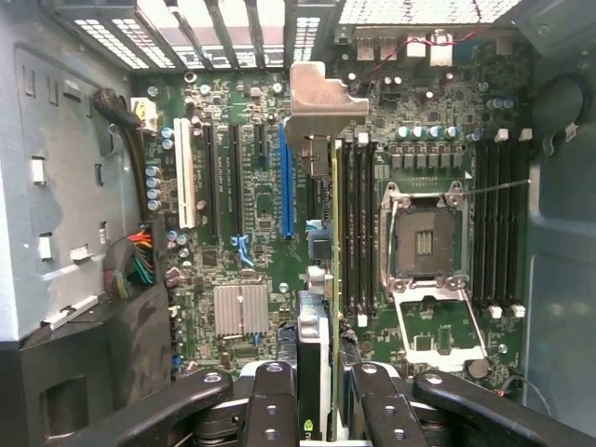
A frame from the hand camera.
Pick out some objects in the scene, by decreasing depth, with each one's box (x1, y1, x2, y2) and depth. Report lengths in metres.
- black memory slot: [359, 146, 372, 314]; 0.311 m
- CPU socket: [379, 182, 486, 372]; 0.310 m
- black memory slot: [345, 141, 359, 315]; 0.310 m
- black memory slot: [482, 142, 494, 301]; 0.310 m
- green motherboard: [135, 41, 532, 387]; 0.307 m
- black memory slot: [495, 142, 511, 303]; 0.306 m
- black memory slot: [507, 142, 528, 305]; 0.305 m
- black memory slot: [350, 145, 361, 313]; 0.303 m
- black memory slot: [364, 142, 377, 316]; 0.303 m
- black memory slot: [488, 144, 501, 300]; 0.303 m
- black memory slot: [473, 143, 488, 304]; 0.302 m
- black memory slot: [355, 146, 368, 314]; 0.299 m
- black memory slot: [340, 142, 354, 317]; 0.298 m
- black memory slot: [203, 125, 220, 238]; 0.294 m
- blue expansion slot: [278, 123, 294, 237]; 0.294 m
- black memory slot: [228, 125, 244, 236]; 0.289 m
- white expansion slot: [173, 118, 196, 228]; 0.287 m

